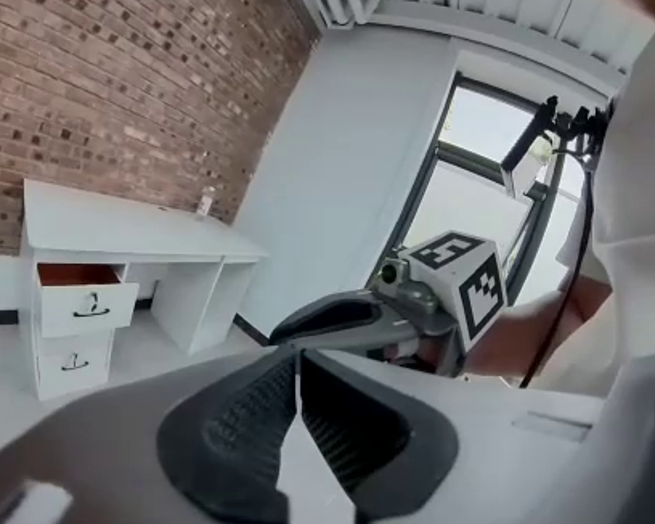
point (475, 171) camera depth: 5 ft
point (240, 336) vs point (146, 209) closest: Point (146, 209)
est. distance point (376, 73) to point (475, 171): 4 ft
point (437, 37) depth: 5 ft
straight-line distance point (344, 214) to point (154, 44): 5 ft
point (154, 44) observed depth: 2 ft
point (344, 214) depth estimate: 5 ft
